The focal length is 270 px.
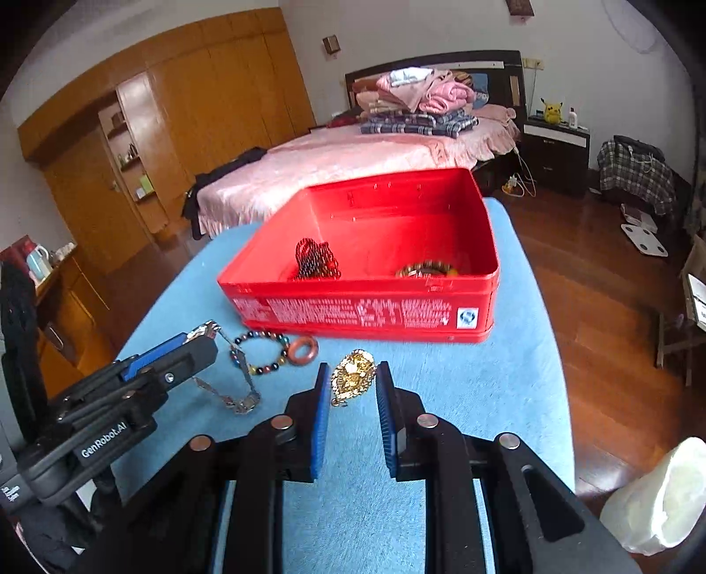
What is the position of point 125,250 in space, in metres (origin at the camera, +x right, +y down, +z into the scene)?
(-2.888, -0.645, 2.485)

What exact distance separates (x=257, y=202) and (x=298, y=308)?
0.706 meters

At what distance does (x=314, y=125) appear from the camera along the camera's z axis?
10.450 ft

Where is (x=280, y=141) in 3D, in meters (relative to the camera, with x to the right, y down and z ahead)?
(-0.946, -2.080, 3.023)

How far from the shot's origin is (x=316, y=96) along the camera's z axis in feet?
9.311

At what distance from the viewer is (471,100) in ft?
3.336

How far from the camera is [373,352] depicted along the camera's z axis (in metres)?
0.219

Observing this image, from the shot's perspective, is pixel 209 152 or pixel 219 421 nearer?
pixel 219 421

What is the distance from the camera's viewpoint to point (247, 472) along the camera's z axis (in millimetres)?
55

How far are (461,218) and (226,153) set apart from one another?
3.262 meters

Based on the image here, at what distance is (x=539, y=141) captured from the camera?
1.225m

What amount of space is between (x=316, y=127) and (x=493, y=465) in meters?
3.618

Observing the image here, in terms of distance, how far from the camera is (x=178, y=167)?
90.15 inches

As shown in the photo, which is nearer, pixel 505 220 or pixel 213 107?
pixel 505 220

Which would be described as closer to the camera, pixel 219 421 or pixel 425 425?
pixel 425 425

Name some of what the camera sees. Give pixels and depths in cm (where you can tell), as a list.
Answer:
- gold pendant (353, 378): 12.4 cm
- reddish-brown ring (303, 350)
- multicoloured bead bracelet (260, 353)
- brown bracelet (426, 270)
- dark bead necklace (316, 261)

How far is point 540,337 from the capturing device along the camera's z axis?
18.3 centimetres

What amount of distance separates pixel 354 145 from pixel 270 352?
118.6 centimetres
